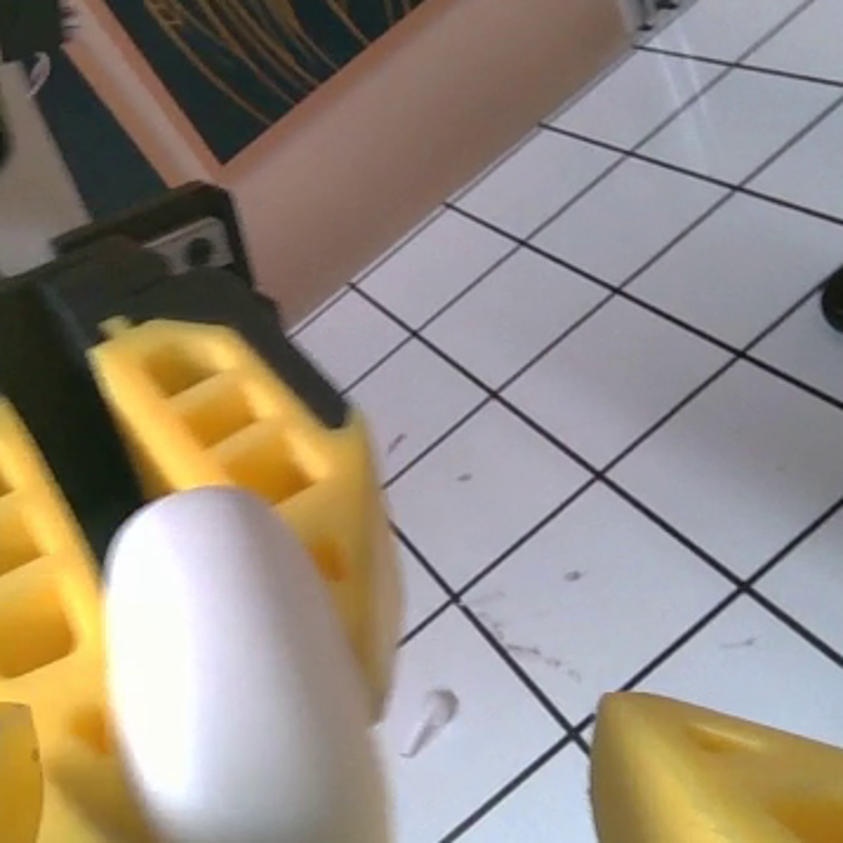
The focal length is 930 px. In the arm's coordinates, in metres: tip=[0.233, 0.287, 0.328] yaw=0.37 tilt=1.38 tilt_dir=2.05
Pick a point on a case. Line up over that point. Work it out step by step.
Case: at (236, 714)
Going straight down, the gripper lands at: (314, 748)
Offset right in the image ~ 0.000 m
Offset up in the image ~ -0.003 m
Image right, in the arm's axes = (cos(yaw), sin(yaw)) = (cos(0.37), sin(0.37)) = (0.932, 0.362)
Image up, in the arm's axes = (-sin(yaw), cos(yaw)) = (-0.362, 0.932)
Move = offset right * image right + offset up * image up = 0.000 * (0.932, 0.362) + (-0.003) * (-0.362, 0.932) = (0.001, -0.003) m
New position = tip + move = (0.233, 0.287) + (0.001, -0.003) = (0.234, 0.284) m
Distance to move = sqrt(0.001**2 + (-0.003)**2) = 0.003 m
Lined up already (within 0.02 m)? 0.003 < 0.02, so yes
